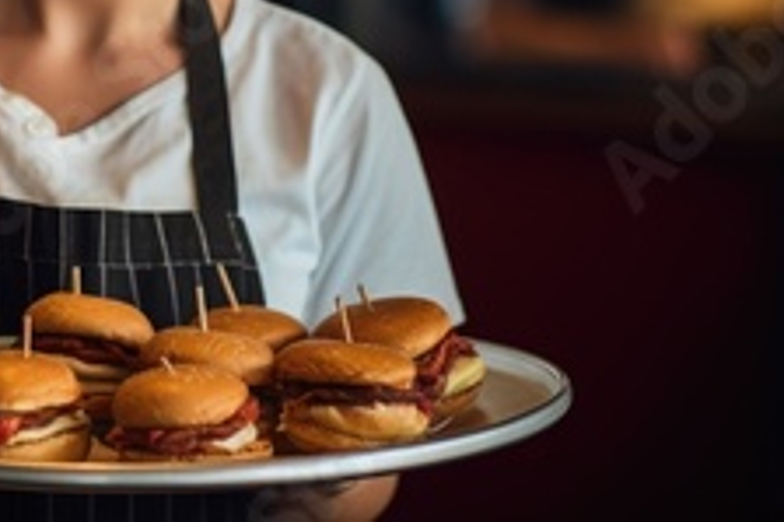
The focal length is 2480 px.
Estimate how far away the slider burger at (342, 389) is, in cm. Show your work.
Edge pixels: (277, 405), (431, 406)
Real size ≈ 9.5 cm
Size in pixels = √((431 − 277)² + (406 − 405)²) = 154 px
Distance from the camera = focal length × real size / size in pixels = 2480 × 9.5 / 154 = 153.0 cm
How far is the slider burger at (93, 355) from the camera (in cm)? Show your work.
Edge pixels: (26, 313), (109, 408)
Real size ≈ 8.1 cm
Size in pixels = √((109 − 26)² + (408 − 313)²) = 126 px
Distance from the camera = focal length × real size / size in pixels = 2480 × 8.1 / 126 = 159.4 cm
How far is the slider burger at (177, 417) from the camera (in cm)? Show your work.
Edge pixels: (109, 413), (261, 413)
Real size ≈ 9.1 cm
Size in pixels = 261 − 109 = 152 px
Distance from the camera = focal length × real size / size in pixels = 2480 × 9.1 / 152 = 148.5 cm
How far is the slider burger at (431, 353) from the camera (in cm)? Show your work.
Edge pixels: (337, 306), (476, 395)
Real size ≈ 10.7 cm
Size in pixels = √((476 − 337)² + (395 − 306)²) = 165 px
Distance from the camera = focal length × real size / size in pixels = 2480 × 10.7 / 165 = 160.8 cm
